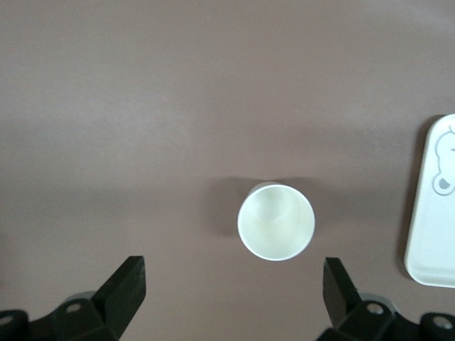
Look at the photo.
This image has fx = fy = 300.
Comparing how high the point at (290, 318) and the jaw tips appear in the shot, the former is lower.
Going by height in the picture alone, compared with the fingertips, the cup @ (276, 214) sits higher.
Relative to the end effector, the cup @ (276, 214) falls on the right.
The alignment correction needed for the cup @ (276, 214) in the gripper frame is 1.5 inches right and 1.0 inches down.
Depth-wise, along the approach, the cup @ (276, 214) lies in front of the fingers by 8.5 inches.
